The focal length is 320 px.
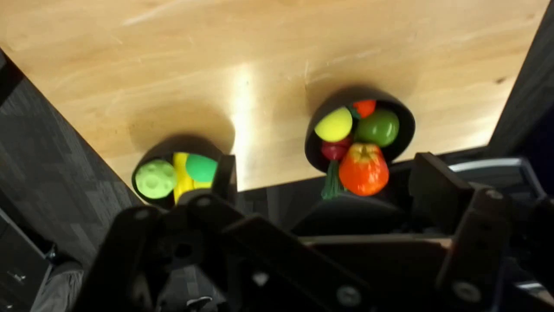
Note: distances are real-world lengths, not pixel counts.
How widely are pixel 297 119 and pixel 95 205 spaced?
204.7 cm

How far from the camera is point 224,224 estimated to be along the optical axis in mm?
98

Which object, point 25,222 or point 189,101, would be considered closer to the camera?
point 189,101

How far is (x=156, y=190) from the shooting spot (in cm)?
52.6

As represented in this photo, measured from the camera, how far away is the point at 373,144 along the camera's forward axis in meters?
0.497

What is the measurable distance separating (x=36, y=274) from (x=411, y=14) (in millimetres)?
2743

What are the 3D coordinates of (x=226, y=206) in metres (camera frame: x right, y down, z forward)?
(-0.018, 0.017, 0.107)

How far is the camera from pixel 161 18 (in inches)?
15.60

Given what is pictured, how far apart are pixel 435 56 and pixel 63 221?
253.1 centimetres

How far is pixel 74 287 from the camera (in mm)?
2687

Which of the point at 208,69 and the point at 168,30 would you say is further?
the point at 208,69

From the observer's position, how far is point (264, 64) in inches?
17.82

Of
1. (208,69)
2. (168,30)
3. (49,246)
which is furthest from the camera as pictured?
(49,246)

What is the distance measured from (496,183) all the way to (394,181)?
1.738 ft

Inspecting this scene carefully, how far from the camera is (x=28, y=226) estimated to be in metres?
2.232

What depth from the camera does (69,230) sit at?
231.9 centimetres

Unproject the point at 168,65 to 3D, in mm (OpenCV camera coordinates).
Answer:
(-153, -129, 442)

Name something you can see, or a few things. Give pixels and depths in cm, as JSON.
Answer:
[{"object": "radish", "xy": [334, 149], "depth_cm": 52.4}]
